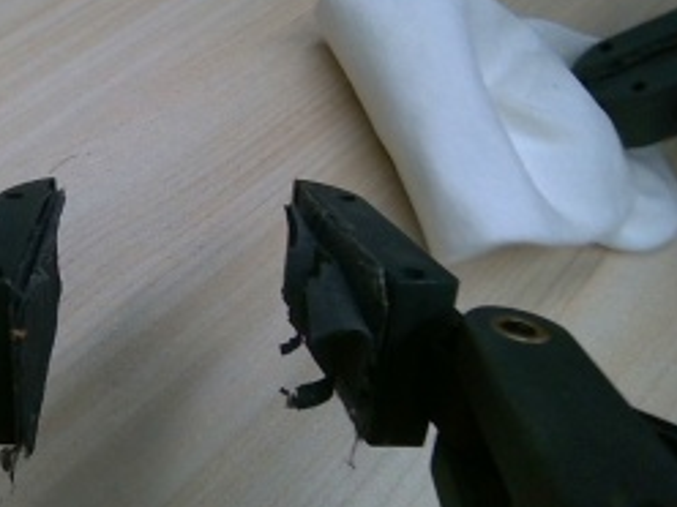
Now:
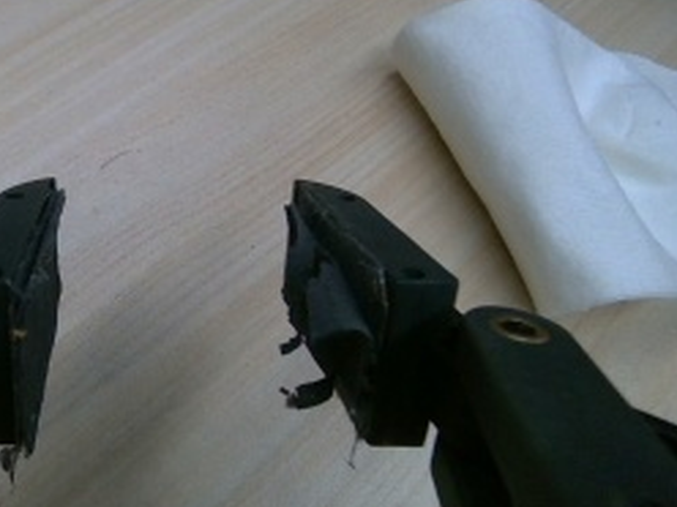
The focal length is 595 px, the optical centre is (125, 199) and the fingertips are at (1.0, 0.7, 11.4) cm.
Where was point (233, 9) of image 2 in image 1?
[186, 9]
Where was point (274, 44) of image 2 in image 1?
[228, 43]
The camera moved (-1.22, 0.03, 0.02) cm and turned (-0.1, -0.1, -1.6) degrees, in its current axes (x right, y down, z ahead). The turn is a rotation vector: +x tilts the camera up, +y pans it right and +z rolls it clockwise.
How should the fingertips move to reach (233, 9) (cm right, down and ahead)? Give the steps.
Same point in image 1: (186, 9)
Lens distortion: small
Without the rotation = (186, 9) rotated by (0.1, 0.1, 1.6) degrees = (192, 10)
Disparity in x = 192 - 233 = -41 px
Pixels from centre = 192 - 125 = 67 px
Depth = (focal length * move right - pixels from centre * move ahead) / disparity = (595 * (-1.22) - 67 * 0.02) / (-41) = (-725.9 - 1.34) / (-41) = -727.24 / (-41) = 17.7 cm
Right of the camera = (x - centre x) * depth / focal length = (233 - 125) * 17.7 / 595 = 3.2 cm
Down from the camera = (y - centre y) * depth / focal length = (9 - 199) * 17.7 / 595 = -5.7 cm
From the fingertips = (right, down, depth) - fingertips = (3.2, -5.7, 17.7) - (1.0, 0.7, 11.4) = (2.2, -6.4, 6.3) cm
Between the fingers? no
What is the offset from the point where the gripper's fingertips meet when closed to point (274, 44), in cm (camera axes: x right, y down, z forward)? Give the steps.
Same point in image 1: (228, 43)
Lens distortion: small
Without the rotation = (228, 43) rotated by (0.1, 0.1, 1.6) degrees = (233, 45)
Disparity in x = 233 - 274 = -41 px
Pixels from centre = 233 - 125 = 108 px
Depth = (focal length * move right - pixels from centre * move ahead) / disparity = (595 * (-1.22) - 108 * 0.02) / (-41) = (-725.9 - 2.16) / (-41) = -728.06 / (-41) = 17.8 cm
Right of the camera = (x - centre x) * depth / focal length = (274 - 125) * 17.8 / 595 = 4.5 cm
Down from the camera = (y - centre y) * depth / focal length = (44 - 199) * 17.8 / 595 = -4.6 cm
From the fingertips = (right, down, depth) - fingertips = (4.5, -4.6, 17.8) - (1.0, 0.7, 11.4) = (3.5, -5.3, 6.4) cm
Between the fingers? no
